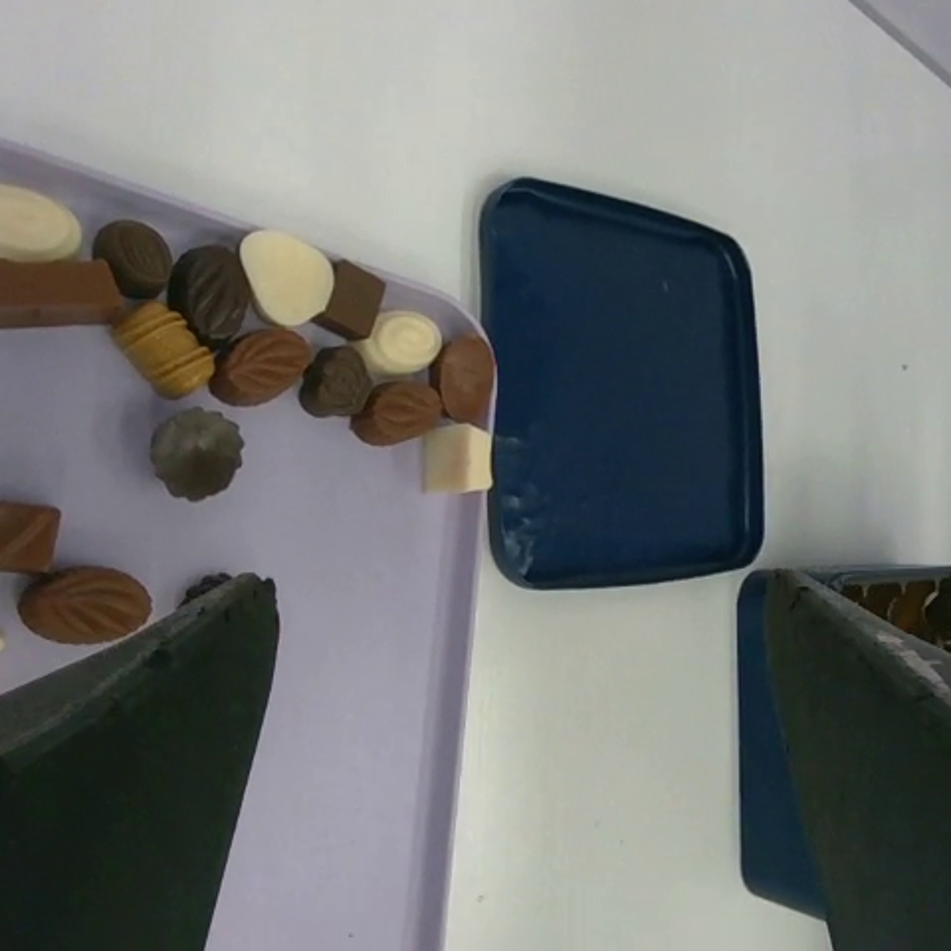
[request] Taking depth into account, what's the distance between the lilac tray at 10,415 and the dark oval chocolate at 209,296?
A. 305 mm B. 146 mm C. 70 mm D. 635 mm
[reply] C
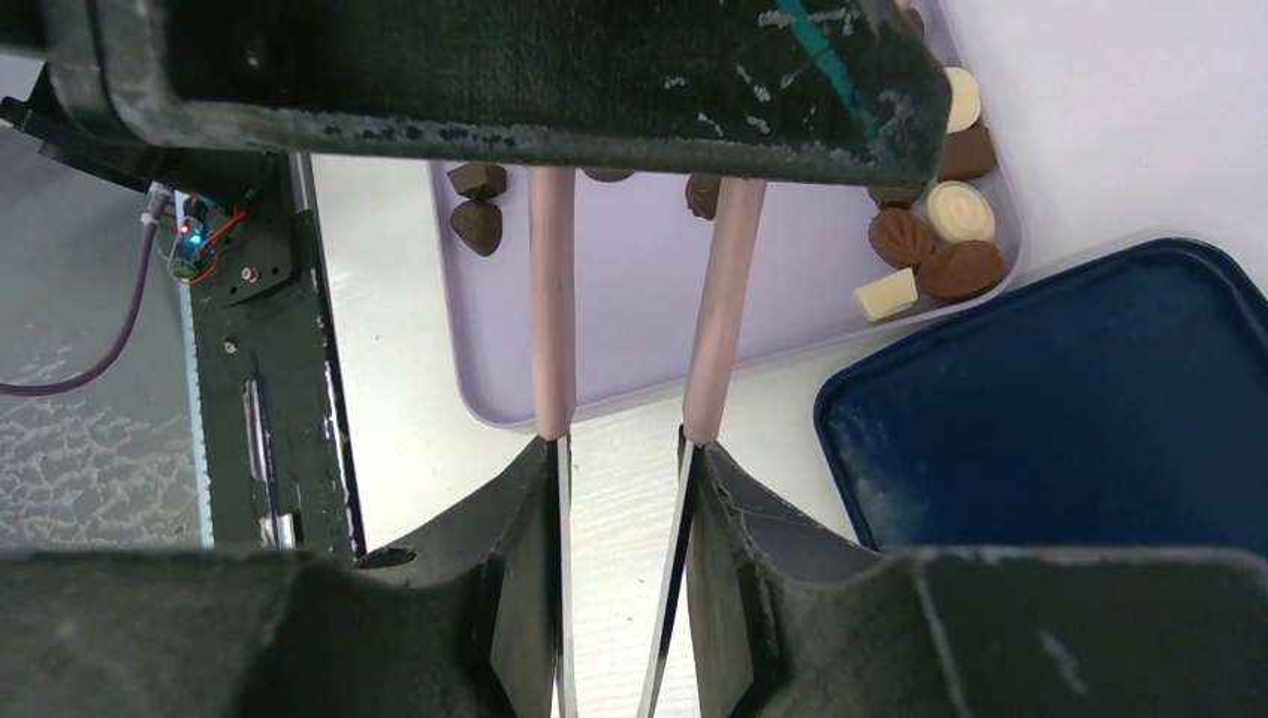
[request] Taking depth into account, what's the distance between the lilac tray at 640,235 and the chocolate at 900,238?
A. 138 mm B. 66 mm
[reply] A
